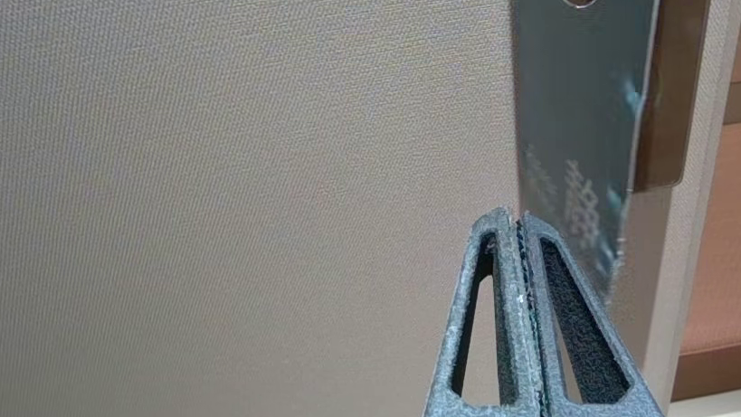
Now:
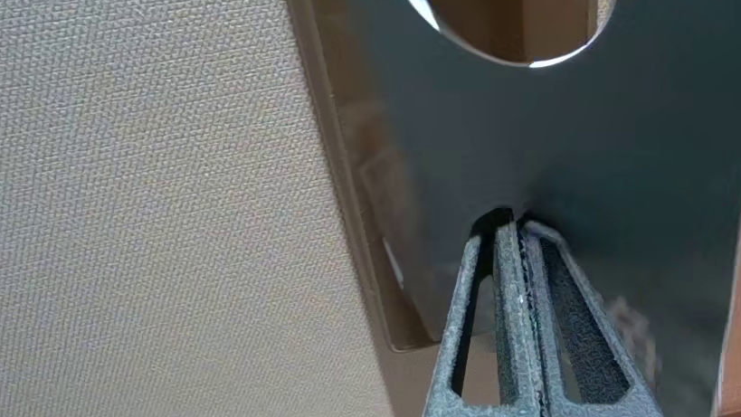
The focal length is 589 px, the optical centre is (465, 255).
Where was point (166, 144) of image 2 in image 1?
[404, 39]
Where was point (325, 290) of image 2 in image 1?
[486, 160]
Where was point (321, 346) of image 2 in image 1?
[475, 206]
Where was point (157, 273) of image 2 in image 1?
[377, 137]
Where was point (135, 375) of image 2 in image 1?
[344, 218]
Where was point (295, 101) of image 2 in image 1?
[494, 12]
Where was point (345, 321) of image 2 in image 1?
[496, 186]
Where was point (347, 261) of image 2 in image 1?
[506, 137]
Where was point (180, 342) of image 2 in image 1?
[380, 193]
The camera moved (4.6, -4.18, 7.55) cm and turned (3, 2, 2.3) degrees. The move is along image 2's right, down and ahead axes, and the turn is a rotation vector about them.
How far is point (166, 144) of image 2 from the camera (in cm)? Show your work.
In image 1: (404, 39)
Lens distortion: small
Corrected for the turn = (404, 39) rotated by (-3, -2, -2.3) degrees = (376, 75)
Parallax in x = 376 − 166 = 210 px
Pixels from centre = 376 − 465 = -89 px
Depth = (focal length × move right − pixels from centre × move ahead) ÷ parallax = (589 × 4.6 − (-89) × 7.55) ÷ 210 = (2709.4 − (-671.95)) ÷ 210 = 3381.35 ÷ 210 = 16.1 cm
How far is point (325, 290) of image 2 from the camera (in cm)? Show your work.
In image 1: (486, 160)
Lens distortion: small
Corrected for the turn = (486, 160) rotated by (-3, -2, -2.3) degrees = (462, 191)
Parallax in x = 462 − 325 = 137 px
Pixels from centre = 462 − 465 = -3 px
Depth = (focal length × move right − pixels from centre × move ahead) ÷ parallax = (589 × 4.6 − (-3) × 7.55) ÷ 137 = (2709.4 − (-22.65)) ÷ 137 = 2732.05 ÷ 137 = 19.9 cm
